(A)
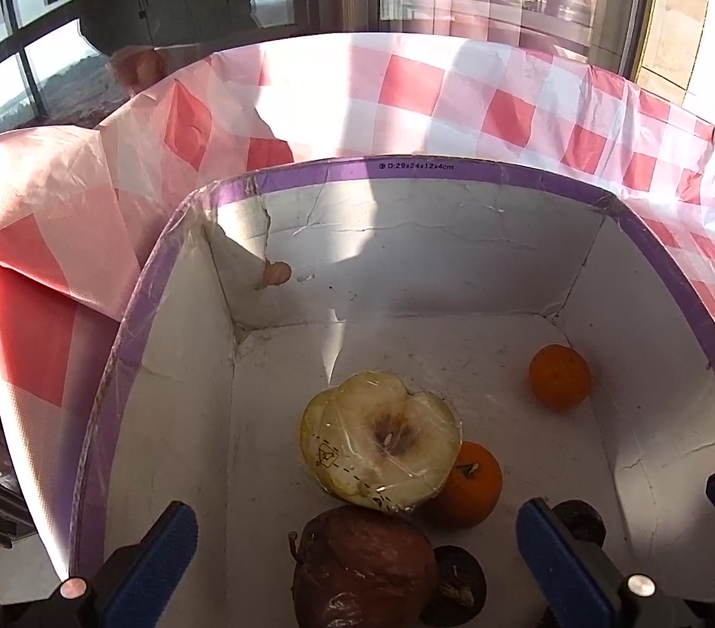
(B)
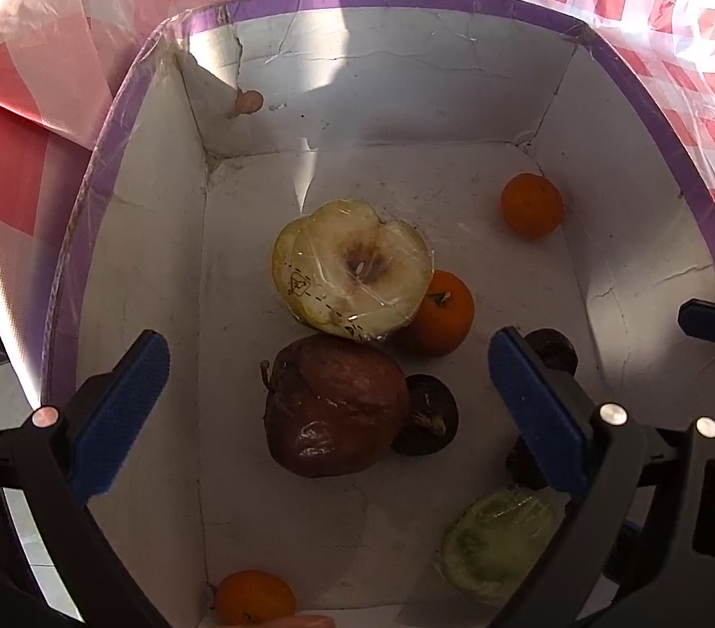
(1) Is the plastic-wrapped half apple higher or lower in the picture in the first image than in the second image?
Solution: lower
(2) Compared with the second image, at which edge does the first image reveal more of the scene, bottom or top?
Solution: top
